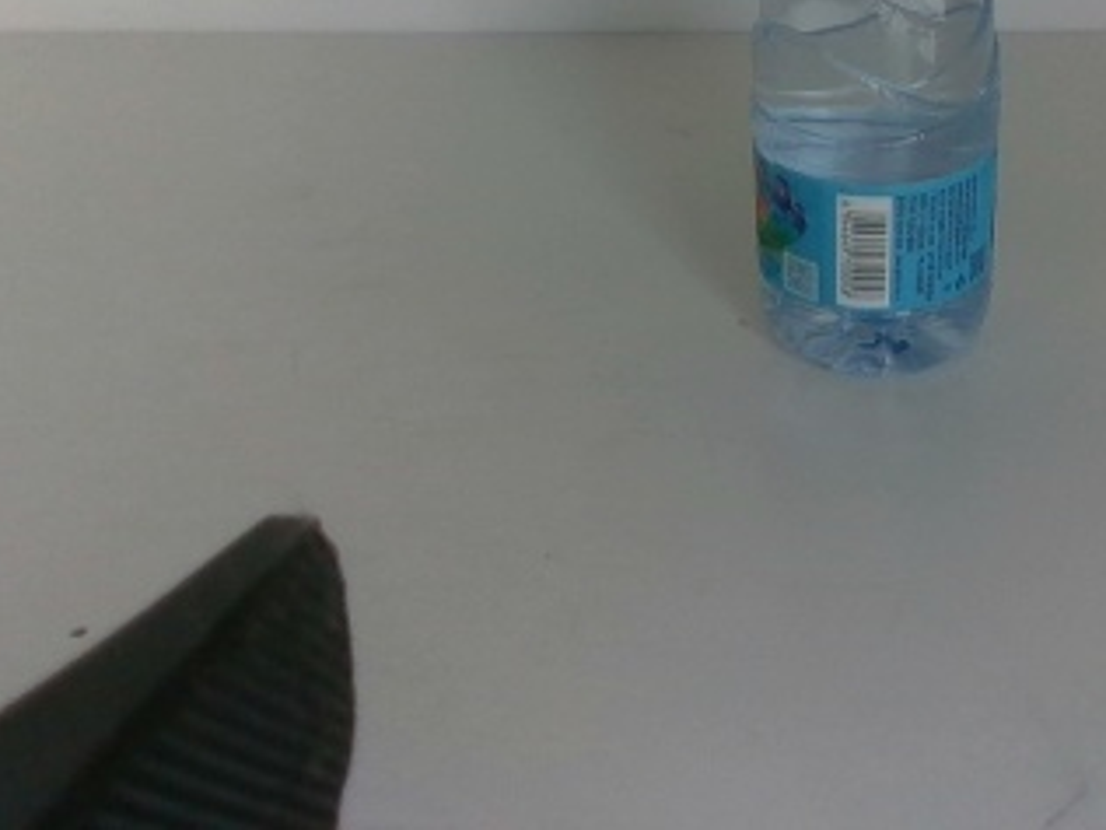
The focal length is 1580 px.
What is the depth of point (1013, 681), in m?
0.324
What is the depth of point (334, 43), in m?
0.645
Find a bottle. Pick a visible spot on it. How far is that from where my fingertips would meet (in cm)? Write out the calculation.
Where the fingertips would meet: pixel (822, 634), depth ≈ 11.9 cm
Bottle: pixel (876, 36), depth ≈ 36.8 cm
Forward = object depth − fingertip depth = 36.8 − 11.9 = 24.9 cm
Right of the fingertips ≈ 2.8 cm
Down from the fingertips ≈ -7.2 cm
Total distance = √(forward² + right² + down²) = √(24.9² + 2.8² + (-7.2)²) = 26.1 cm
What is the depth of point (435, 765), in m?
0.309
